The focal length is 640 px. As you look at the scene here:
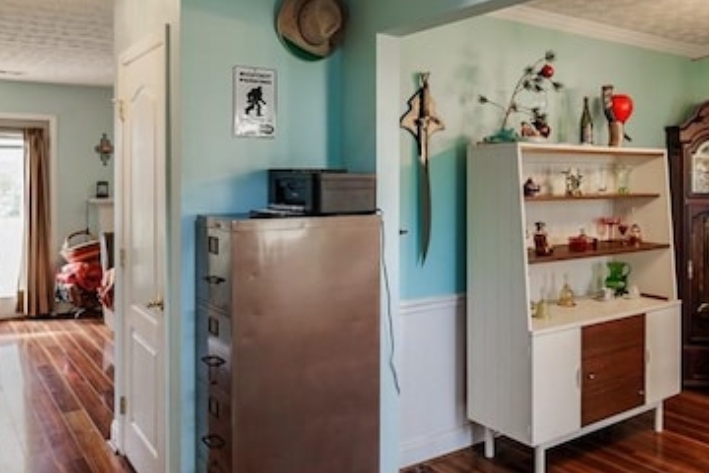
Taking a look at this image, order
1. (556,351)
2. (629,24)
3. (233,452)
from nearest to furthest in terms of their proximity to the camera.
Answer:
(233,452) → (556,351) → (629,24)

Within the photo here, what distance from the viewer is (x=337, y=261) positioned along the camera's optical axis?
254 centimetres

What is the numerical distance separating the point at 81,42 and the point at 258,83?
252 centimetres

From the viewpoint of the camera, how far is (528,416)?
10.2 feet

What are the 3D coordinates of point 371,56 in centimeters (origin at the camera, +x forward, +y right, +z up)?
(276, 8, 79)

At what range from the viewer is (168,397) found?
280 centimetres

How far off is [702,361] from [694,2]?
2.41 meters

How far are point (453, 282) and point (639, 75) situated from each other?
6.91 ft

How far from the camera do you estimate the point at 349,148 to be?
9.60 feet

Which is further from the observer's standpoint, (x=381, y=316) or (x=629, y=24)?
(x=629, y=24)

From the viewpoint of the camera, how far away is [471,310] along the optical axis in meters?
3.45

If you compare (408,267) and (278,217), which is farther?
(408,267)

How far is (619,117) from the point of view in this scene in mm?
3782

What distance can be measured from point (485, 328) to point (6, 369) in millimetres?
3844

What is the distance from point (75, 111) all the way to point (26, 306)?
82.6 inches

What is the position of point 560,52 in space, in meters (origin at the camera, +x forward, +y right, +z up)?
(3.83, 1.28, 1.14)

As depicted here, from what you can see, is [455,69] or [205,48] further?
[455,69]

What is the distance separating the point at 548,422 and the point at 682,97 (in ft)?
9.26

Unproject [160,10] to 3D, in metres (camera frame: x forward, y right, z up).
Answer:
(2.79, -0.84, 0.98)

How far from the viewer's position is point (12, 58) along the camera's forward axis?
5306 mm

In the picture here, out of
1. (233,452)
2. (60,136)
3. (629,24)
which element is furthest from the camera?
(60,136)

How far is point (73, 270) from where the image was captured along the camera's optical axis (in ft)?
21.6

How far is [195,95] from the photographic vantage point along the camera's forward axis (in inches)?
103
